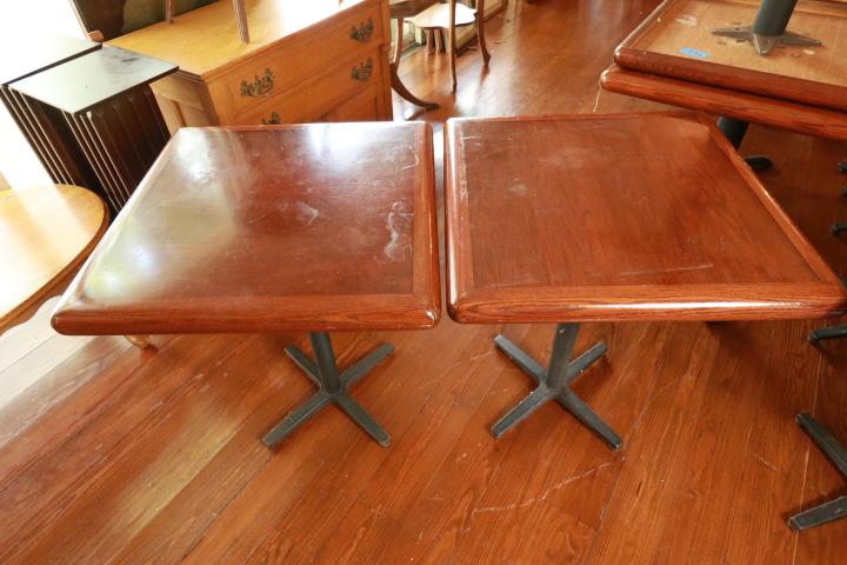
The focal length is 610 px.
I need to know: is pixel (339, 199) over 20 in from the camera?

Yes.

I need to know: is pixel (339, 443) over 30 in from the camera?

Yes.

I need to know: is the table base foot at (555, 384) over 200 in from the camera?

No.

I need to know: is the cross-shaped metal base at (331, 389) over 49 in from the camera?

Yes.

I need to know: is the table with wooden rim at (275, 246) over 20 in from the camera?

Yes.

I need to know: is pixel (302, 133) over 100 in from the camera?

No.

